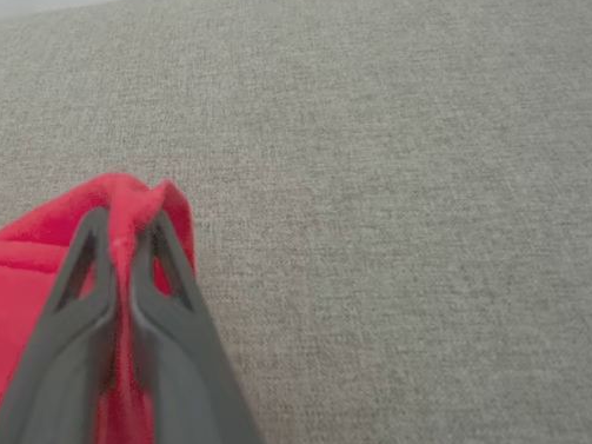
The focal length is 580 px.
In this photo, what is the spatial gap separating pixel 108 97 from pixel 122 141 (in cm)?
3.1

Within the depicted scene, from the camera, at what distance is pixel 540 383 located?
14.5 cm

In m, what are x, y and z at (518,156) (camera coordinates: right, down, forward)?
(0.065, -0.020, 0.194)

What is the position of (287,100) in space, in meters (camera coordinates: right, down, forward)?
(-0.004, -0.044, 0.214)

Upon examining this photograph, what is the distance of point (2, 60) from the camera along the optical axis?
0.807ft

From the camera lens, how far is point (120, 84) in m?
0.23

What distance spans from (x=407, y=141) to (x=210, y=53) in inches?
3.66

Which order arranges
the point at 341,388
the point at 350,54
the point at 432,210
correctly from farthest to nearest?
the point at 350,54, the point at 432,210, the point at 341,388

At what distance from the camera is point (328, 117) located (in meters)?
0.21

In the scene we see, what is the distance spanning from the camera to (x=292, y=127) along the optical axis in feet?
0.67

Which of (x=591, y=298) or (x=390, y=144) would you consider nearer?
(x=591, y=298)

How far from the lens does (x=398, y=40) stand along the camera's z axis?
0.24 meters

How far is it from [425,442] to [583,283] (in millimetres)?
60

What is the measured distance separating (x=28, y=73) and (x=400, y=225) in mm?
171

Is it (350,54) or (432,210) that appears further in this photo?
(350,54)

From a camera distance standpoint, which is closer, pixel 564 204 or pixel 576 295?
pixel 576 295

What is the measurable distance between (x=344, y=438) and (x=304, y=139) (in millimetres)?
99

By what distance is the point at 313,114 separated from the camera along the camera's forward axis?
207 mm

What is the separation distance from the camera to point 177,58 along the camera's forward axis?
9.35 inches

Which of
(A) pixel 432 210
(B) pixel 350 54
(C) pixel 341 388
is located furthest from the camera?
(B) pixel 350 54

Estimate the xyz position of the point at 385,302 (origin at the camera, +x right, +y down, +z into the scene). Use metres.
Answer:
(0.021, 0.020, 0.157)

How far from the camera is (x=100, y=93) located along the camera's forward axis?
0.22 metres
